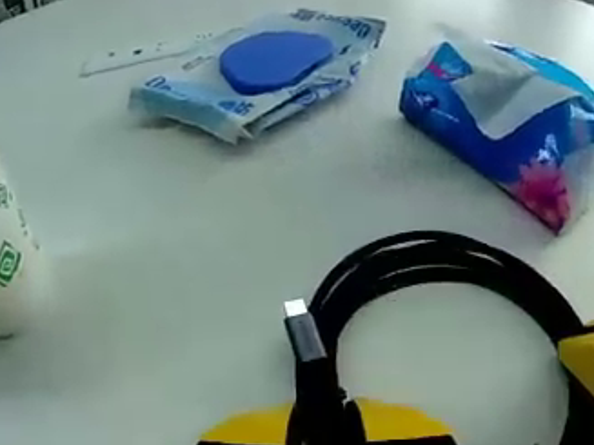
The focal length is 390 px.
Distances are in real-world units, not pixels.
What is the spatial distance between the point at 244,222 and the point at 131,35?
0.37m

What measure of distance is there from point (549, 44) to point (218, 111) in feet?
1.69

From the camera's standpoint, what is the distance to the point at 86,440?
0.391 ft

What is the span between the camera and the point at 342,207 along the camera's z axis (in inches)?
7.96

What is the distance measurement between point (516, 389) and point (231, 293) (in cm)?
13.1

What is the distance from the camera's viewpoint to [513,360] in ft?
0.46

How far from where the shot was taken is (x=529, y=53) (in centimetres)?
20.3

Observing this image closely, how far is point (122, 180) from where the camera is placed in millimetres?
221

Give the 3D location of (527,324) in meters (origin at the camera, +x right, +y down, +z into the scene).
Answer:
(0.106, 0.048, 0.150)

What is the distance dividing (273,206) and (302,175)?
0.03 m

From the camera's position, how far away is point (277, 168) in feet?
0.74

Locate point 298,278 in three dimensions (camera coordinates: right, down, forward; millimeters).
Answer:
(1, 25, 173)

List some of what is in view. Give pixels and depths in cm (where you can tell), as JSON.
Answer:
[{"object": "black cable", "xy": [458, 309]}, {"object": "white worktop", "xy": [306, 180], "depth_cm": 21.7}]

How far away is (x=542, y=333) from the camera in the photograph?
0.15 metres

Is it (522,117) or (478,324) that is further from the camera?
(522,117)

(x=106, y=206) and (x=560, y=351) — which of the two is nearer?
(x=560, y=351)

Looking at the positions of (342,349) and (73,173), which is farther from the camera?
(73,173)

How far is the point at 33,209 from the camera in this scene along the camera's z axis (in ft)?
0.68
